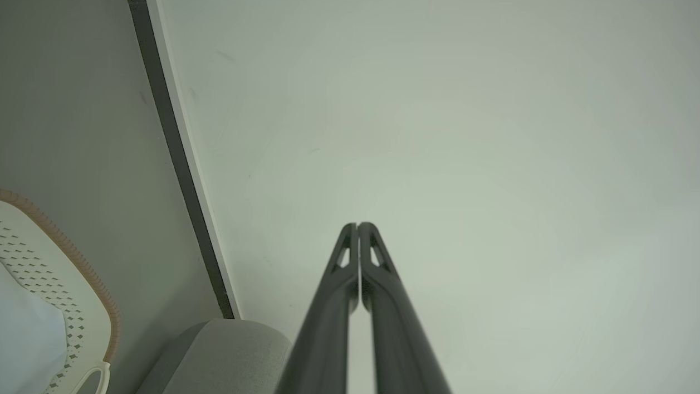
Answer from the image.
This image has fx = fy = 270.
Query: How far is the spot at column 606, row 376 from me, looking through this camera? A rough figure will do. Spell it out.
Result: one hundred centimetres
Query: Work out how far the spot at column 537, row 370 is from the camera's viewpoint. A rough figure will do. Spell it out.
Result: one hundred one centimetres
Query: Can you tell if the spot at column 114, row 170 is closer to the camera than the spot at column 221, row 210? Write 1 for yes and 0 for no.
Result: 1
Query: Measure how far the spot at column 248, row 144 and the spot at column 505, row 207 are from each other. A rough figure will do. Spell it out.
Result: sixty-nine centimetres
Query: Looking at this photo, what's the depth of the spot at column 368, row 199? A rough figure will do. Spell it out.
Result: seventy-three centimetres
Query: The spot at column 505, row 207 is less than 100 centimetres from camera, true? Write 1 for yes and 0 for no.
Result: 1
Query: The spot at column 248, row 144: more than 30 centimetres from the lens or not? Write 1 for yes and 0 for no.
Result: 1
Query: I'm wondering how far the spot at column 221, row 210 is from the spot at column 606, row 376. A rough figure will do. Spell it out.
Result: one hundred sixty centimetres
